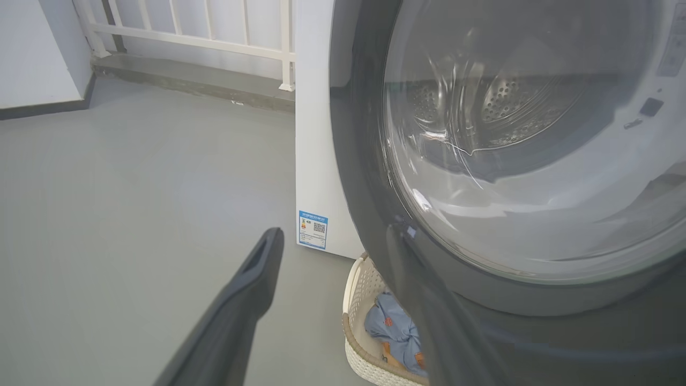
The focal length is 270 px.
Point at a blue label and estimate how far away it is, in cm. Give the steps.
Position in the image: (313, 229)
Edges: (298, 229), (327, 231)
Apparent span = √((327 − 298)² + (231 − 229)²) = 29 px
Real span ≈ 6.9 cm
Depth = focal length × real span / apparent span = 270 × 6.9 / 29 = 64.2 cm
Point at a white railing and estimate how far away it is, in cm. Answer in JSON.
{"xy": [187, 39], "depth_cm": 118.4}
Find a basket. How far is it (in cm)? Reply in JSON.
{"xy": [351, 284], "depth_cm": 43.2}
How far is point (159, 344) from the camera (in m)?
0.471
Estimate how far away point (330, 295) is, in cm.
58.0
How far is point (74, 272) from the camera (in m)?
0.552
